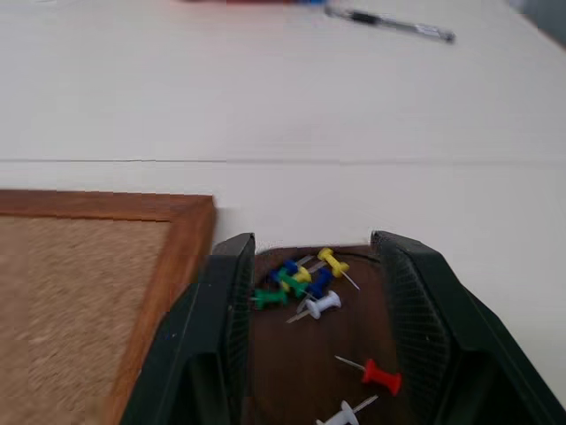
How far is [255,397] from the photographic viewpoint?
12.4 cm

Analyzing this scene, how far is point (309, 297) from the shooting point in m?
0.15

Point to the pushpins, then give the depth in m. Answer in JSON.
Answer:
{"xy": [323, 280], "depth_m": 0.157}

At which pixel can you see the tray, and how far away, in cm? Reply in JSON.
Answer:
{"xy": [306, 372], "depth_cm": 13.1}

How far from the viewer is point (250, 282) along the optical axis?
0.297 feet

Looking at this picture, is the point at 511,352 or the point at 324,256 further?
the point at 324,256

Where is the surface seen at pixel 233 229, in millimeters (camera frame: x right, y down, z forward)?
(-24, 9, 189)

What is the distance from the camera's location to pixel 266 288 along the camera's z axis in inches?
6.13

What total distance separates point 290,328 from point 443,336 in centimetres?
9.0

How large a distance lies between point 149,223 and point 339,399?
119 millimetres

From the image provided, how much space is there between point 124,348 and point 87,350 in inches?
0.57

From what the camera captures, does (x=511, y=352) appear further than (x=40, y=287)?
No

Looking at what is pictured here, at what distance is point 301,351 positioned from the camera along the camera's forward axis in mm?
137

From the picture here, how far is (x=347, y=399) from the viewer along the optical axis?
124 mm

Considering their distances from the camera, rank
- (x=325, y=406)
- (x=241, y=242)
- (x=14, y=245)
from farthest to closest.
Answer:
(x=14, y=245) → (x=325, y=406) → (x=241, y=242)

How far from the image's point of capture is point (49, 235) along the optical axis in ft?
0.56

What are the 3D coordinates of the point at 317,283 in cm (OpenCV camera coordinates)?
(1.7, 3.1, 15.5)

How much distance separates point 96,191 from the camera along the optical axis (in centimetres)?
18.9
